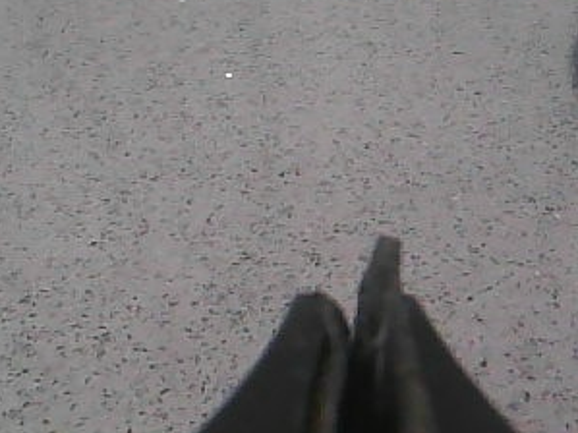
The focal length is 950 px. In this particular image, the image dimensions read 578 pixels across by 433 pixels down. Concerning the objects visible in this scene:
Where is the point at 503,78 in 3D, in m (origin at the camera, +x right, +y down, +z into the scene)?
(0.113, -0.072, 0.487)

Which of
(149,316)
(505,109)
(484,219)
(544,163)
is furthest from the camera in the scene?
(505,109)

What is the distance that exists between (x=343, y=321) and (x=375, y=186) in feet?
1.000

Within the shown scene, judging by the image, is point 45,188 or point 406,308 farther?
point 45,188

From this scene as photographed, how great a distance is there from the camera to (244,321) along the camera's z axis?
0.367 m

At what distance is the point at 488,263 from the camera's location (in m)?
0.378

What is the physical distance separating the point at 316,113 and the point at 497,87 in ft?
0.312

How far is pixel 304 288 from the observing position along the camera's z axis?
1.241 ft

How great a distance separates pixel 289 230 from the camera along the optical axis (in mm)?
406

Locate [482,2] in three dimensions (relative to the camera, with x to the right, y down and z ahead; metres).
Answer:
(0.116, -0.128, 0.557)

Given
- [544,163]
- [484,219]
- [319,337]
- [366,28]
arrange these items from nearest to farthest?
[319,337] < [484,219] < [544,163] < [366,28]

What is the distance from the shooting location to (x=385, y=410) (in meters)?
0.101

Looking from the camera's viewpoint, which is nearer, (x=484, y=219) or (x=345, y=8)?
(x=484, y=219)

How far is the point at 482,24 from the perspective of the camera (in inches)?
21.05

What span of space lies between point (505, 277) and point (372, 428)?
0.908 feet

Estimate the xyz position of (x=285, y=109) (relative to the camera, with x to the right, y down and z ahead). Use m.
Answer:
(-0.002, -0.055, 0.483)

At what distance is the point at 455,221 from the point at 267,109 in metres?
0.130

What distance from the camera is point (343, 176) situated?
0.433m

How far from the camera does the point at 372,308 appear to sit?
117mm

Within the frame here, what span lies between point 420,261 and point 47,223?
16.5 centimetres

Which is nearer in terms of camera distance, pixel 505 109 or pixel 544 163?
pixel 544 163

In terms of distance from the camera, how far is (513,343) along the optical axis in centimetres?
34.5

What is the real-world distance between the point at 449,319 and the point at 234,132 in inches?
6.44
